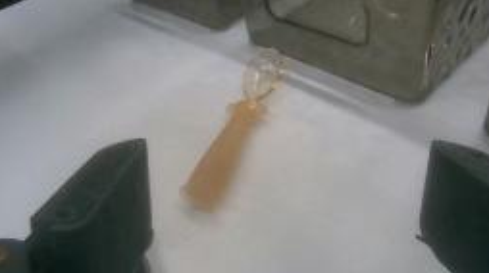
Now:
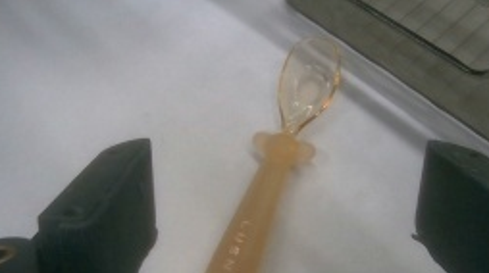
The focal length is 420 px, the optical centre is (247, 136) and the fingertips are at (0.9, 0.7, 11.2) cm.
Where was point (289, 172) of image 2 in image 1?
[249, 126]
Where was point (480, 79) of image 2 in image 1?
[363, 49]
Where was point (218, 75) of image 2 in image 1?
[203, 83]
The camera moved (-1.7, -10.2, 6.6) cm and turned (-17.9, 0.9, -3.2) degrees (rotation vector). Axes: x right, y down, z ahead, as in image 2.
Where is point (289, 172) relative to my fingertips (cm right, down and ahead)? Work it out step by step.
In image 1: (249, 126)
Lens distortion: small
Without the rotation = (249, 126) rotated by (17.9, -0.9, 3.2) degrees = (247, -11)
Parallax in y = -11 - 172 = -183 px
Pixels from centre = -11 - 136 = -147 px
Depth = (focal length * move down - pixels from centre * move ahead) / parallax = (420 * (-10.2) - (-147) * 6.6) / (-183) = (-4284 - (-970.2)) / (-183) = -3313.8 / (-183) = 18.1 cm
Right of the camera = (x - centre x) * depth / focal length = (289 - 247) * 18.1 / 420 = 1.8 cm
Down from the camera = (y - centre y) * depth / focal length = (172 - 136) * 18.1 / 420 = 1.6 cm
Offset = (right, down, depth) - fingertips = (1.8, 1.6, 18.1) - (0.9, 0.7, 11.2) = (0.9, 0.9, 6.9) cm
Between the fingers? no
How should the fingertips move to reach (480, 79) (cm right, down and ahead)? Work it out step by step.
In image 1: (363, 49)
Lens distortion: small
Without the rotation = (363, 49) rotated by (17.9, -0.9, 3.2) degrees = (379, -94)
Parallax in y = -94 - 79 = -173 px
Pixels from centre = -94 - 136 = -230 px
Depth = (focal length * move down - pixels from centre * move ahead) / parallax = (420 * (-10.2) - (-230) * 6.6) / (-173) = (-4284 - (-1518)) / (-173) = -2766 / (-173) = 16.0 cm
Right of the camera = (x - centre x) * depth / focal length = (480 - 247) * 16.0 / 420 = 8.9 cm
Down from the camera = (y - centre y) * depth / focal length = (79 - 136) * 16.0 / 420 = -2.2 cm
Offset = (right, down, depth) - fingertips = (8.9, -2.2, 16.0) - (0.9, 0.7, 11.2) = (8.0, -2.9, 4.8) cm
Between the fingers? no
